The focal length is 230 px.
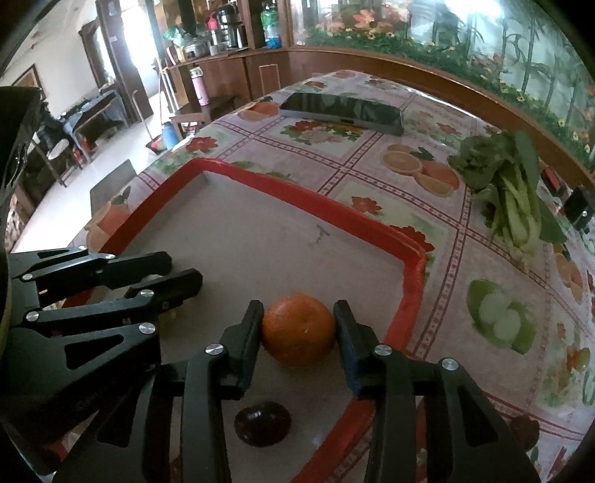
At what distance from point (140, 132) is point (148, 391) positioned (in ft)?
10.361

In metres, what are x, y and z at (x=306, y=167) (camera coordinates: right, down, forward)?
(0.010, -0.075, 0.203)

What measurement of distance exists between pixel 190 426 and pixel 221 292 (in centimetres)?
10.1

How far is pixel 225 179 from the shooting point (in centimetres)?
17.8

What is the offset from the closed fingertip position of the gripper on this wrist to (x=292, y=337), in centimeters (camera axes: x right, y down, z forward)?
(-0.3, 0.1, -3.9)

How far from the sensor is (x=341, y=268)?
14.2cm

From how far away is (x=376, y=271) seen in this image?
13.7cm

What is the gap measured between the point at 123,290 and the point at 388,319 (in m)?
0.189

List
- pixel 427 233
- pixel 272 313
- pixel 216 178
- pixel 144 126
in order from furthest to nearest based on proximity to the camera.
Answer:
pixel 144 126
pixel 216 178
pixel 427 233
pixel 272 313

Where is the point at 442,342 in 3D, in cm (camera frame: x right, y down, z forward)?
(9.0, 5.8, 11.1)

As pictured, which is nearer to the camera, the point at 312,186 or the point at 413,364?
the point at 413,364

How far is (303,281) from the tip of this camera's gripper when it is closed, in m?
0.019

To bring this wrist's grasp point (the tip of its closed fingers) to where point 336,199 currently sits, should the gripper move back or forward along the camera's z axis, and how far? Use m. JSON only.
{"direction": "forward", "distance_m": 0.049}

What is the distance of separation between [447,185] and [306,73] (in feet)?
3.783

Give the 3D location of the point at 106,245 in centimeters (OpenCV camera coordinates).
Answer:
(-15.0, -0.2, 13.5)

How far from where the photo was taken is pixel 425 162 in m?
0.203

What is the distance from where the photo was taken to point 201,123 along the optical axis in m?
1.081

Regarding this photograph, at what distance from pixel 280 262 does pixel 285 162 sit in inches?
4.37

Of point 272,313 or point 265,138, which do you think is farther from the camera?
point 265,138

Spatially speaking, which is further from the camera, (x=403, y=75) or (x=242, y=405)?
(x=403, y=75)

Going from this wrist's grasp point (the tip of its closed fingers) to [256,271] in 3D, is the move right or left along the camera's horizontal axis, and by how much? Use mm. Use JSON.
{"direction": "left", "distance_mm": 27}

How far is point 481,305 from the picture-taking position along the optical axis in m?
0.118

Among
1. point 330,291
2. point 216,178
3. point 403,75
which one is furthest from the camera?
point 403,75

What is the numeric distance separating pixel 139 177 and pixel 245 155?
0.418ft

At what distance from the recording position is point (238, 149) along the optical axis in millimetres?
227

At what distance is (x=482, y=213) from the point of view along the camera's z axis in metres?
0.162

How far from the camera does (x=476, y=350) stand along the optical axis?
0.336ft
